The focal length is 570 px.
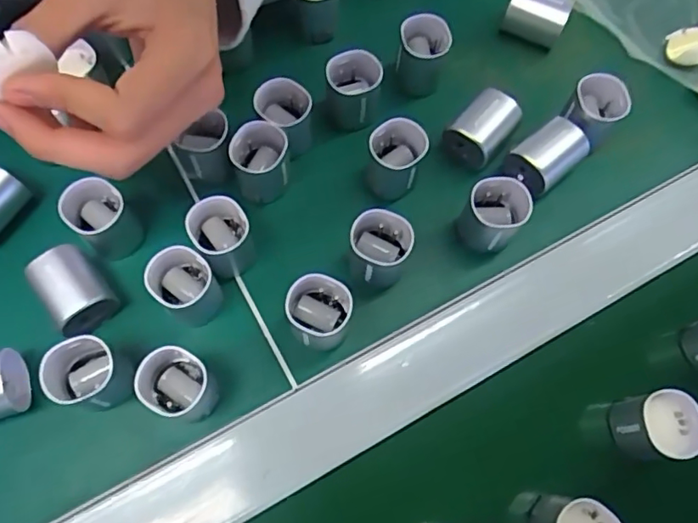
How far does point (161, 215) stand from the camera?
12.32 inches

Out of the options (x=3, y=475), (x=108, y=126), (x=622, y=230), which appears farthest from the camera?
(x=622, y=230)

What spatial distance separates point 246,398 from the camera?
10.89 inches

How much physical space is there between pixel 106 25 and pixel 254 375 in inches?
6.60

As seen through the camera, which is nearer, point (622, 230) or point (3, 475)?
point (3, 475)

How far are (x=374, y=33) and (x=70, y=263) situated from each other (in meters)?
0.23

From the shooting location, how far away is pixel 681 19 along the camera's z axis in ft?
1.25

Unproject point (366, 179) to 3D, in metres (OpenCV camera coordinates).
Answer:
(0.010, -0.046, 0.317)

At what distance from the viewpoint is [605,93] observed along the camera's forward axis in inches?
12.67

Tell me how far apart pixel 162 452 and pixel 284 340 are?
3.07 inches

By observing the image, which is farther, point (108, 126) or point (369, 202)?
point (369, 202)

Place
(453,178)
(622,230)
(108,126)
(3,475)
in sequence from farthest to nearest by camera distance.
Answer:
(622,230), (453,178), (3,475), (108,126)

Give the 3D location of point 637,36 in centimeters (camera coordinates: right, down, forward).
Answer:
(18.7, -14.6, 37.0)

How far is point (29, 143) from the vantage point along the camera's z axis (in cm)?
21.5

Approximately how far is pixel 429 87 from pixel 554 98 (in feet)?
0.25

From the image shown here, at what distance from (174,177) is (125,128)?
11.7 cm

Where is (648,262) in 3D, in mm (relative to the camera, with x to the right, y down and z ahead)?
(241, 1, 460)

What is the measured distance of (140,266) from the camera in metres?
0.30

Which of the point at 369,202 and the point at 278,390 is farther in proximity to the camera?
the point at 369,202

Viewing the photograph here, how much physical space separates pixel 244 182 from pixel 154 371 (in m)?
0.11

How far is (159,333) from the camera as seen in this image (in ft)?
0.95

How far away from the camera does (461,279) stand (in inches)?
12.14

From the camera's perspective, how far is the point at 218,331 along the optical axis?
0.29 metres
